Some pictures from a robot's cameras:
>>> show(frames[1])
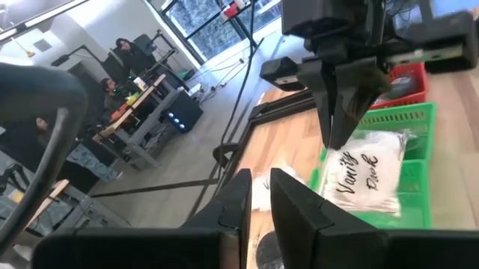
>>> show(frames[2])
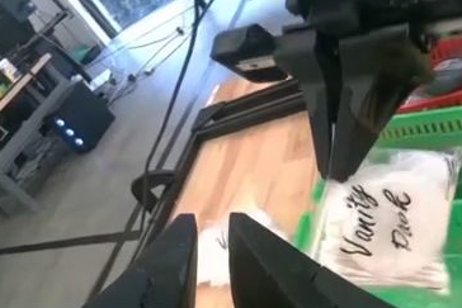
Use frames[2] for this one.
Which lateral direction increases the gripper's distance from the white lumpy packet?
Left.

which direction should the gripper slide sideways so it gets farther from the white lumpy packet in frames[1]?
Left.

